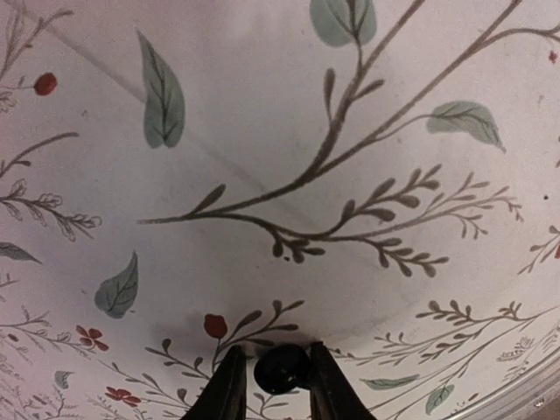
- The tiny black earbud @ (x=280, y=368) closer than 20 cm to the lens? Answer yes or no.
- yes
- Estimate, in the real 3D scene, the distance from the spot at (x=409, y=333) to the tiny black earbud @ (x=280, y=368).
- Just about 4.6 cm.
- Not the pixel distance, the real one: how far is the spot at (x=388, y=274) from the spot at (x=279, y=403)?
- Somewhere around 7.8 cm.
- If I'm looking through this camera, how far away is the spot at (x=191, y=359)?
- The spot at (x=191, y=359) sits about 9.5 cm away.
